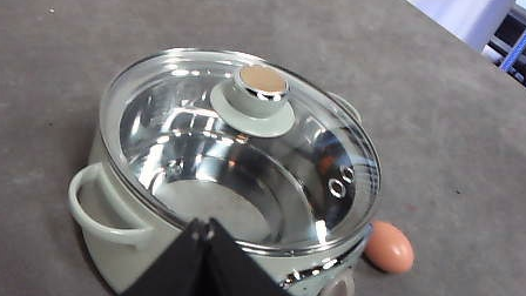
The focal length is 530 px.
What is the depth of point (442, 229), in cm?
62.1
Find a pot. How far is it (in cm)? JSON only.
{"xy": [137, 257], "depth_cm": 38.4}
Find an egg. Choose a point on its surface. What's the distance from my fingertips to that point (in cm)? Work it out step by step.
Where the fingertips would meet: at (203, 236), depth ≈ 13.3 cm
Egg: at (388, 246), depth ≈ 53.6 cm
Ahead = object depth - fingertip depth = 53.6 - 13.3 = 40.3 cm
Right of the fingertips ≈ 18.5 cm
Down from the fingertips ≈ 9.1 cm
Distance = sqrt(ahead^2 + right^2 + down^2) = sqrt(40.3^2 + 18.5^2 + 9.1^2) = 45.3 cm
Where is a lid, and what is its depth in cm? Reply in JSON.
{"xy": [242, 153], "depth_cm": 55.3}
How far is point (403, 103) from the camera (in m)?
0.81
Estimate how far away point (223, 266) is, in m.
0.10
